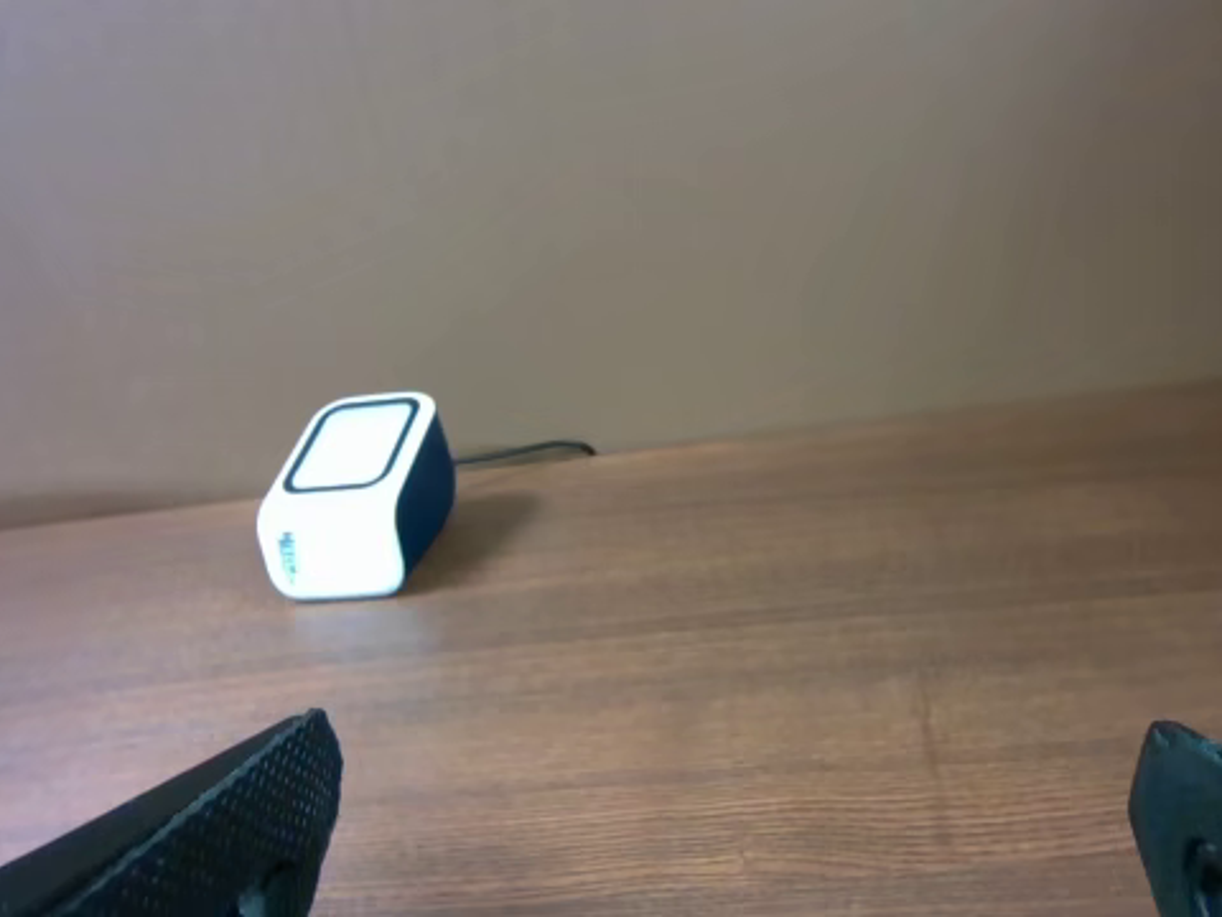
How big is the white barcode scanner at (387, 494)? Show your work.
True size ~ 11.3 cm
Endpoints: (264, 501), (454, 491)
Apparent size = sqrt((454 - 264)**2 + (501 - 491)**2) = 190 px
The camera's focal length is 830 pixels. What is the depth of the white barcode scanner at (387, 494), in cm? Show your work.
Distance = focal length * true size / apparent size = 830 * 11.3 / 190 = 49.4 cm
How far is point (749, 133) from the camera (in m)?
0.548
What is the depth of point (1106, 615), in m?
0.393
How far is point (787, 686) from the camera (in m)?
0.376
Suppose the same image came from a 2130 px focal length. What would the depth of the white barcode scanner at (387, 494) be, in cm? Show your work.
Distance = focal length * true size / apparent size = 2130 * 11.3 / 190 = 126.7 cm
